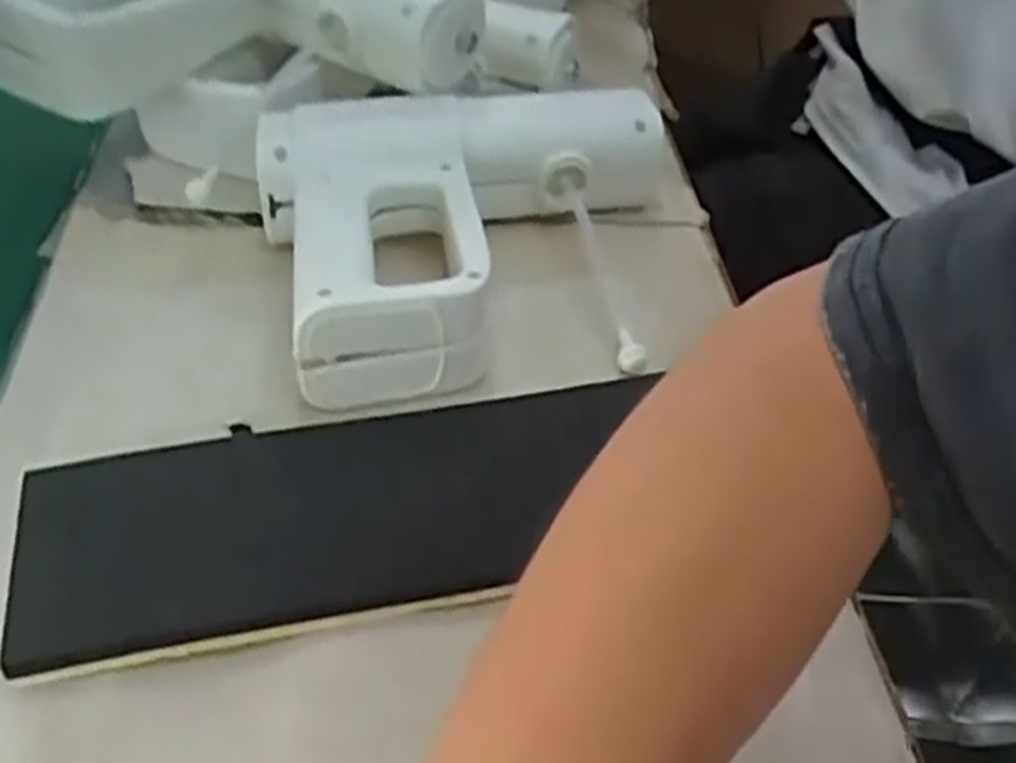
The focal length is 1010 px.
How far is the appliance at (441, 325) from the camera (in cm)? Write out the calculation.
Endpoints: (257, 178), (659, 178)
Actual size ~ 18.9 cm
Apparent size = 659 - 257 = 402 px
Distance = focal length * actual size / apparent size = 1010 * 18.9 / 402 = 47.5 cm
